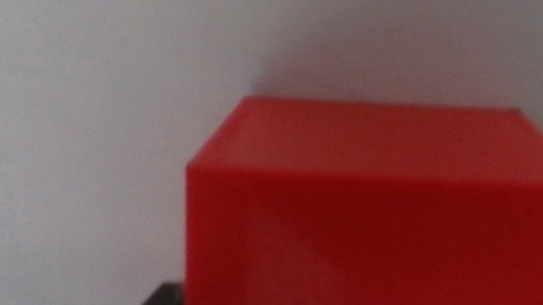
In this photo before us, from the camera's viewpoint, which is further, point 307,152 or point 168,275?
point 168,275

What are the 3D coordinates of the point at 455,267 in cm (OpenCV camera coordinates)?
(2.4, 1.5, 10.2)

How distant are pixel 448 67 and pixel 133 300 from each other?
7.5 cm

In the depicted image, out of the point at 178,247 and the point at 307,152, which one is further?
the point at 178,247

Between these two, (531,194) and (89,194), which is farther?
(89,194)

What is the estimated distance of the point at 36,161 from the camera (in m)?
0.15

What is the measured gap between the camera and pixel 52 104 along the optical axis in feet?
0.49

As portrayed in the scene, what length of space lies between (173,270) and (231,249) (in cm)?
5.3

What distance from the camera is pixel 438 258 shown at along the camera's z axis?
0.10 meters

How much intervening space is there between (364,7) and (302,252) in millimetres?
51

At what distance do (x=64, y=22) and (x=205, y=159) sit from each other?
52 millimetres

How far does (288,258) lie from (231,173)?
0.01m

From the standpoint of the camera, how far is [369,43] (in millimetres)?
138

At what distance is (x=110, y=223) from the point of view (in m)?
0.15

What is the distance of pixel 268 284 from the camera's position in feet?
0.35

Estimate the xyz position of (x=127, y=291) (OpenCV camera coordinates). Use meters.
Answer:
(-0.028, 0.027, 0.158)

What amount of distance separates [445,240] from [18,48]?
8.7 centimetres

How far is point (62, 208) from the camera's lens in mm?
155

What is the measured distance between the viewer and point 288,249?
10.4 cm

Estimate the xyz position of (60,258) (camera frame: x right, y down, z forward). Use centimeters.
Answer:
(-4.0, 2.0, 15.8)

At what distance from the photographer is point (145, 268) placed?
0.16m
